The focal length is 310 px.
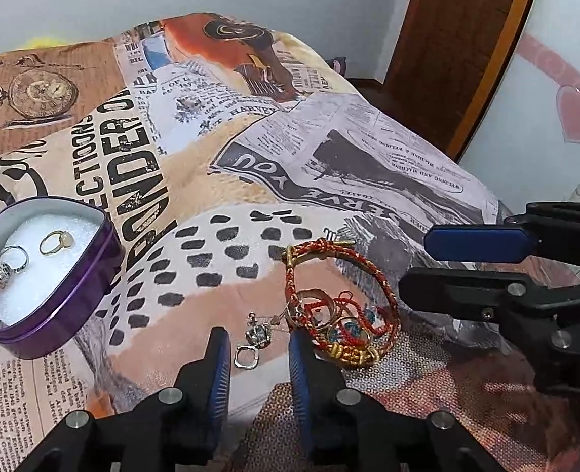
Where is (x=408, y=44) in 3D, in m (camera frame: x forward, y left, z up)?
(1.676, -0.804, 1.268)

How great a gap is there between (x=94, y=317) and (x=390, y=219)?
186mm

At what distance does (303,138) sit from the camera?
0.270 metres

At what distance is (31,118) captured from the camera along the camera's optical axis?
326 mm

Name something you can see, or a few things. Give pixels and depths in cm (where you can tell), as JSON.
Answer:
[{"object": "brown wooden door", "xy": [463, 24]}, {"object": "bedspread", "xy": [361, 176], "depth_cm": 26.3}, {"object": "small silver ring", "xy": [245, 356]}]

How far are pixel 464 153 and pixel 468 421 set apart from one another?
1314 millimetres

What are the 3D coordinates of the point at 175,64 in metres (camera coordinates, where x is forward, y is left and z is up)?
(0.376, 0.157, 0.250)

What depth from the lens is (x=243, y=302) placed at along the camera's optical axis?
0.135 m

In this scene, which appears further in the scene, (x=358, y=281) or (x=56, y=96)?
(x=56, y=96)

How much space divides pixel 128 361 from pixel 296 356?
0.228 ft

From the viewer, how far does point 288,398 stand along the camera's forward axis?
0.345 feet

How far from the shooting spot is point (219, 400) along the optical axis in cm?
8.0

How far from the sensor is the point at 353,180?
9.63 inches

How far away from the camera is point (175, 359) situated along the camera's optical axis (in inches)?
4.37

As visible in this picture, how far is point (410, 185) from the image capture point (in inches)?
10.26

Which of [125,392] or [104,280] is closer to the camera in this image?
[125,392]

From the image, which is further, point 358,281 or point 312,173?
point 312,173

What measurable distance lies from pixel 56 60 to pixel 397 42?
202.3 centimetres
